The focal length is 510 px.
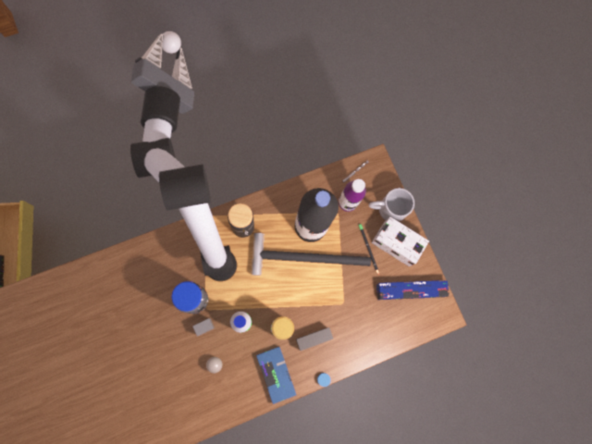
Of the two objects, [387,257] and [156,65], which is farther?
[387,257]

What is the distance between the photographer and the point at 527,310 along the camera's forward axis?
85.60 inches

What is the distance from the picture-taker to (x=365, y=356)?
1325mm

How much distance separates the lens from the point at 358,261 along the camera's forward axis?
134.8 cm

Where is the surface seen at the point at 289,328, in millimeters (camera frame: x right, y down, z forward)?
(-16, 250, 1197)

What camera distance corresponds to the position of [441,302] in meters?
1.364

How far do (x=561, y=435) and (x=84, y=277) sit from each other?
193.5cm

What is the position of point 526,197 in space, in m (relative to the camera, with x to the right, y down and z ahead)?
(1.029, -0.109, 2.277)

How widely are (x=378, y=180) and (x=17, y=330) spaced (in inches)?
40.20

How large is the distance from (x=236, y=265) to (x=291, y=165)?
3.289 feet

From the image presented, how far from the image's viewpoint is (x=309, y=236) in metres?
1.291

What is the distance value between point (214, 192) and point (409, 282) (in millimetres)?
1121

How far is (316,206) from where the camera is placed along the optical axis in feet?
3.627

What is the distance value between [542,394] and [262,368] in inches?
55.78

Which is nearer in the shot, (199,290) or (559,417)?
(199,290)

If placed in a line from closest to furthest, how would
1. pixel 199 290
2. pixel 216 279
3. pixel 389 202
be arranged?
pixel 199 290 < pixel 216 279 < pixel 389 202

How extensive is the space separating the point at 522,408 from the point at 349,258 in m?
1.269

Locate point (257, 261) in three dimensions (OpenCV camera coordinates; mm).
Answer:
(-100, 103, 1332)

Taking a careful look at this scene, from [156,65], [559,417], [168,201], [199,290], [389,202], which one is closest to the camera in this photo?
[168,201]

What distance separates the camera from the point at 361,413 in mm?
2051

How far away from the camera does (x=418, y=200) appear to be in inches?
88.43

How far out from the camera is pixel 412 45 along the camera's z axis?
2.398 meters
